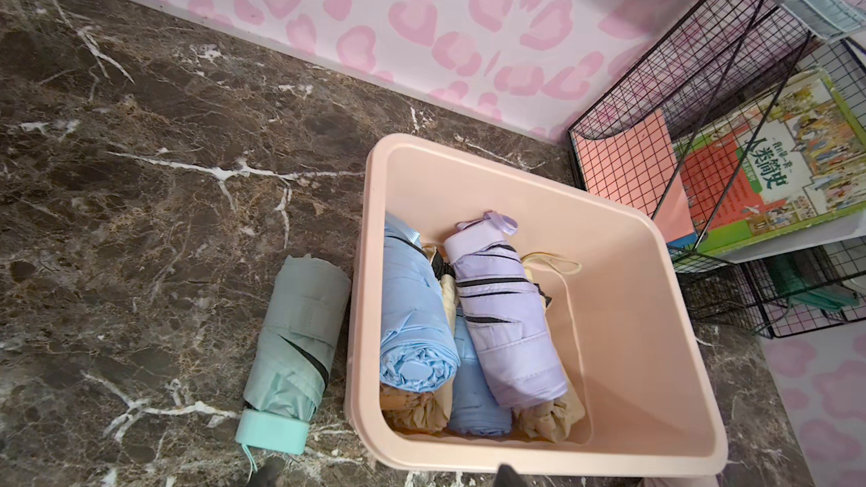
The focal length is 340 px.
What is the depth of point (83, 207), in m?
0.305
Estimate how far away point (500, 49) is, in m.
0.473
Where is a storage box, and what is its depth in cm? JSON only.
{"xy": [648, 428], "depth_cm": 29.8}
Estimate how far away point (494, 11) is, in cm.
43.3
